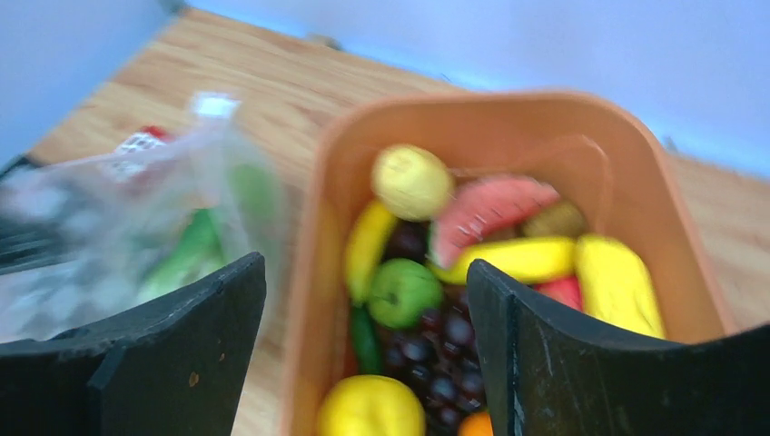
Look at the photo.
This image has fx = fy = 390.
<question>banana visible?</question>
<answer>Yes</answer>
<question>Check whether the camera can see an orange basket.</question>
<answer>Yes</answer>
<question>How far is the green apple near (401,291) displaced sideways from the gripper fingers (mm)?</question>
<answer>right 24</answer>
